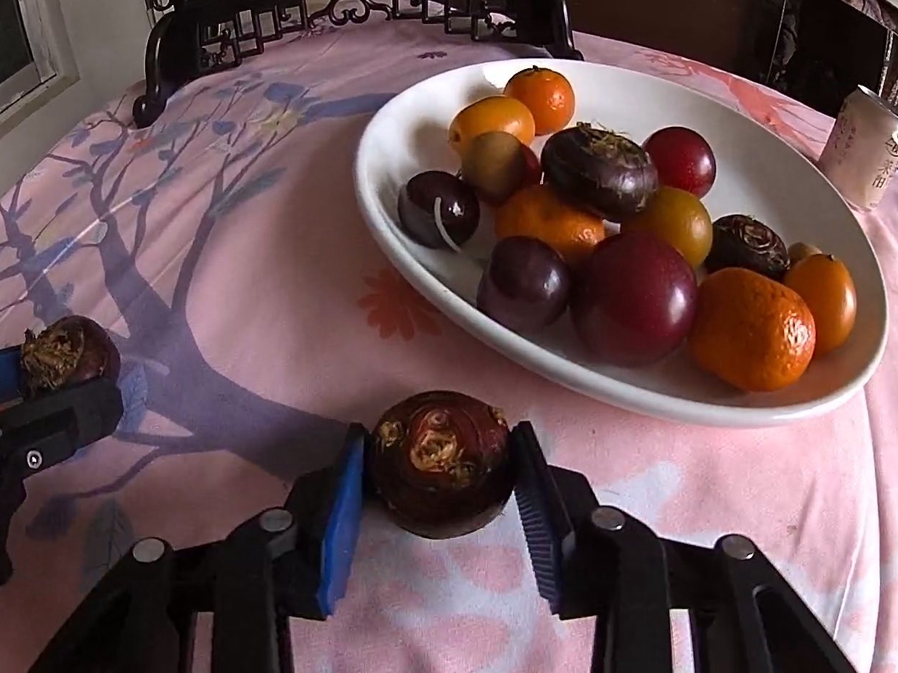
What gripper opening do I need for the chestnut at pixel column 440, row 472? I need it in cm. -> 3.5
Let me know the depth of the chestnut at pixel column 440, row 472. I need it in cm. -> 10.2
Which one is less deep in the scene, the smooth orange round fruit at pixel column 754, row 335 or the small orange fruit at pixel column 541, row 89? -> smooth orange round fruit
